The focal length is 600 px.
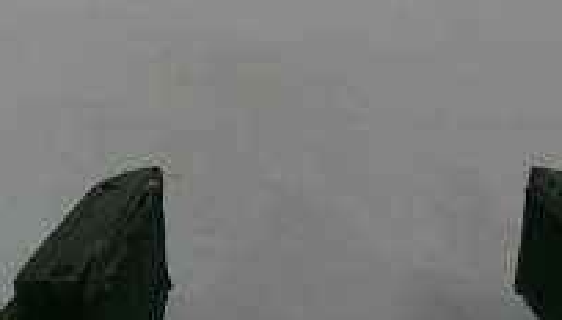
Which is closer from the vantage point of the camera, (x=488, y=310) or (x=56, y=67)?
(x=488, y=310)

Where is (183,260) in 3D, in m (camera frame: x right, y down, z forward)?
(-0.021, 0.021, 0.128)

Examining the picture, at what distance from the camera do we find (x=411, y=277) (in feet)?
0.413

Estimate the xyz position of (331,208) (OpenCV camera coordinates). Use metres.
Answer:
(0.011, 0.011, 0.134)

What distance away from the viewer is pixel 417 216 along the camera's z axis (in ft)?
0.438

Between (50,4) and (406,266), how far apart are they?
119 millimetres

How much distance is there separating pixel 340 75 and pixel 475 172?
0.136ft

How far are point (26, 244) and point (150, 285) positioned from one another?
56 millimetres

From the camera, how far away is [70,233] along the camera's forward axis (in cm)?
7.5

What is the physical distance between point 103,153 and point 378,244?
0.221 ft

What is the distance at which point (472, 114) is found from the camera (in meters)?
0.148

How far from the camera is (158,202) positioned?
0.091m

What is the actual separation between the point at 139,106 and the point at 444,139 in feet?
0.247

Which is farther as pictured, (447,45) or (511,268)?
(447,45)

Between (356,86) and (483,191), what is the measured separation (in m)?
0.041

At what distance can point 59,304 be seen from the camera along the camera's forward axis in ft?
0.214

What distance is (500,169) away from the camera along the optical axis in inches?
5.50

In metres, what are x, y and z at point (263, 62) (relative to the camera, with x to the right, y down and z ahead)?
(-0.005, -0.025, 0.156)

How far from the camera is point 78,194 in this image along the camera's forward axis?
0.136 meters

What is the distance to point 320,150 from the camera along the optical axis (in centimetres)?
14.2

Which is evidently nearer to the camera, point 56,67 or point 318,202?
point 318,202
